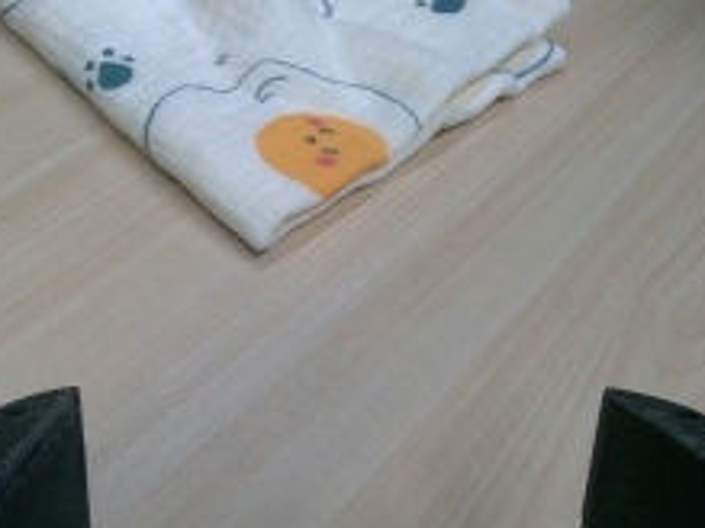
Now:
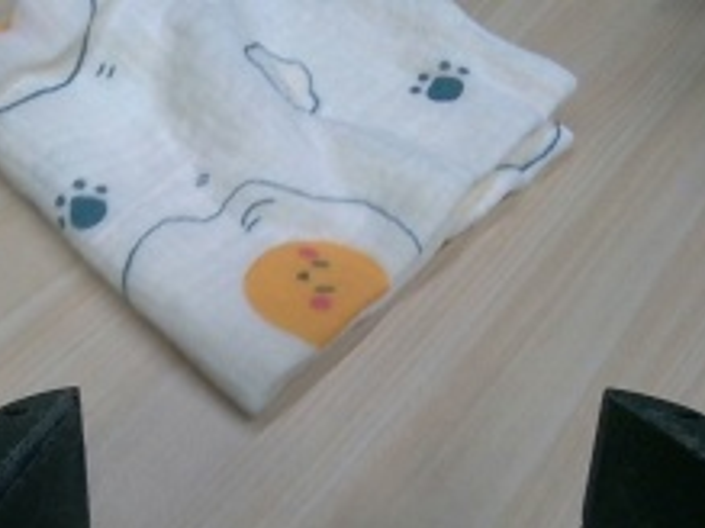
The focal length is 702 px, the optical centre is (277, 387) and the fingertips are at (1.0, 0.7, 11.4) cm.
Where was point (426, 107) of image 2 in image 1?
[430, 18]
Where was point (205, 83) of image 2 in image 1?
out of view
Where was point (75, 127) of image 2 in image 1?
[106, 7]
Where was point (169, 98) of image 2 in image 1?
out of view
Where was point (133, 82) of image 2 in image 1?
out of view
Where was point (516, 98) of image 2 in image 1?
[513, 12]
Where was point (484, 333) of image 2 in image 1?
[476, 205]
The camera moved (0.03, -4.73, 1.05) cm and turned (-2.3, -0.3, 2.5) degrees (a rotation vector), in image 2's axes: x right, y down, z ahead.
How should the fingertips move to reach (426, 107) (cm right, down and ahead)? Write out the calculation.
Same point in image 1: (430, 18)
Lens distortion: small
Without the rotation = (430, 18) rotated by (2.3, 0.3, -2.5) degrees = (420, -26)
Disparity in y = -26 - 107 = -133 px
Pixels from centre = -26 - 387 = -413 px
Depth = (focal length * move down - pixels from centre * move ahead) / disparity = (702 * (-4.73) - (-413) * 1.05) / (-133) = (-3320.46 - (-433.65)) / (-133) = -2886.81 / (-133) = 21.7 cm
Right of the camera = (x - centre x) * depth / focal length = (426 - 277) * 21.7 / 702 = 4.6 cm
Down from the camera = (y - centre y) * depth / focal length = (107 - 387) * 21.7 / 702 = -8.7 cm
Offset = (right, down, depth) - fingertips = (4.6, -8.7, 21.7) - (1.0, 0.7, 11.4) = (3.6, -9.4, 10.3) cm
If I closed now, would that point be between the fingertips? no
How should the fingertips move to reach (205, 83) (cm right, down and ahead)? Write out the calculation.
Same point in image 1: out of view, so can't triangulate
Depth by eye ~ 20.0 cm
Right of the camera = (x - centre x) * depth / focal length = (205 - 277) * 20.0 / 702 = -2.1 cm
Down from the camera = (y - centre y) * depth / focal length = (83 - 387) * 20.0 / 702 = -8.7 cm
Offset = (right, down, depth) - fingertips = (-2.1, -8.7, 20.0) - (1.0, 0.7, 11.4) = (-3.1, -9.4, 8.6) cm
If I closed now, would that point be between the fingertips? no
